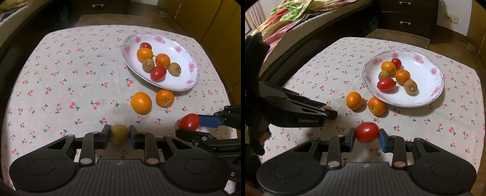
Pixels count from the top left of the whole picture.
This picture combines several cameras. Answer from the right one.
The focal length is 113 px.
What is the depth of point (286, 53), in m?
0.321
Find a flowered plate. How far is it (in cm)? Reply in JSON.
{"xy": [430, 93], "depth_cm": 20.4}
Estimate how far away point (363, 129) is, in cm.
13.5
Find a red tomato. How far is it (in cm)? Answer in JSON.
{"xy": [367, 132], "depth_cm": 13.2}
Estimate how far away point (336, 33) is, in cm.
51.3
